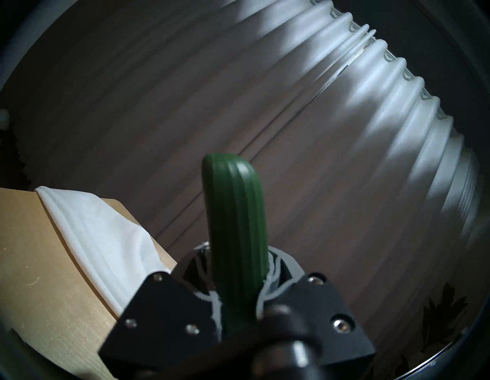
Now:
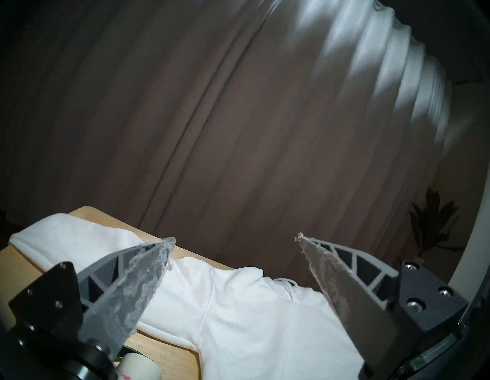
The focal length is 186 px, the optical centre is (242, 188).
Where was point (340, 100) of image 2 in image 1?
[373, 180]
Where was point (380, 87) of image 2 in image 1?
[414, 177]
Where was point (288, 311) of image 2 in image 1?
hidden
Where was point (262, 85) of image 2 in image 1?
[301, 150]
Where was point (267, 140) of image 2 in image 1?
[295, 200]
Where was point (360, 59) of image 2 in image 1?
[399, 145]
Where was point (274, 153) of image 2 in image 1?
[299, 214]
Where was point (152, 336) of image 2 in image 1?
hidden
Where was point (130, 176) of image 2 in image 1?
[160, 196]
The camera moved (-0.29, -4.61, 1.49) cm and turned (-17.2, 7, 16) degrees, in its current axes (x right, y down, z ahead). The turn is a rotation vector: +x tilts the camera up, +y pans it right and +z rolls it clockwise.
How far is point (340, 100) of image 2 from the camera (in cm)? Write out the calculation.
In image 1: (373, 180)
Lens distortion: too large to triangulate
Estimated depth ≈ 109.9 cm
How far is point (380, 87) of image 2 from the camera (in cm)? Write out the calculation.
In image 1: (414, 177)
Lens distortion: too large to triangulate
Estimated depth ≈ 113.0 cm
